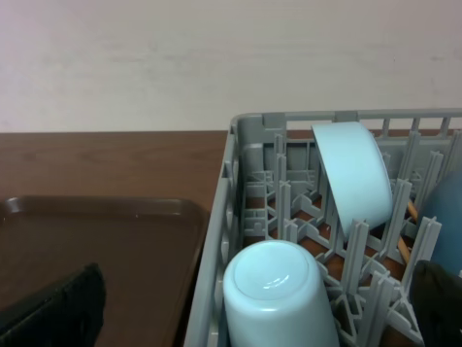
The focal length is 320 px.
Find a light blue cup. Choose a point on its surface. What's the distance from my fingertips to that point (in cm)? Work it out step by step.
Where the fingertips would meet: at (249, 289), depth ≈ 9.5 cm
Light blue cup: at (278, 307), depth ≈ 15.9 cm
Ahead = object depth - fingertip depth = 15.9 - 9.5 = 6.4 cm
Right of the fingertips ≈ 1.4 cm
Down from the fingertips ≈ 3.3 cm
Total distance = √(ahead² + right² + down²) = √(6.4² + 1.4² + 3.3²) = 7.3 cm
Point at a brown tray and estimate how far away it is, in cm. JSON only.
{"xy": [34, 237], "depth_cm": 36.4}
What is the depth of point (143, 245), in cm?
34.9
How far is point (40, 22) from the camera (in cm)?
54.2
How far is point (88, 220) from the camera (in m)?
0.390
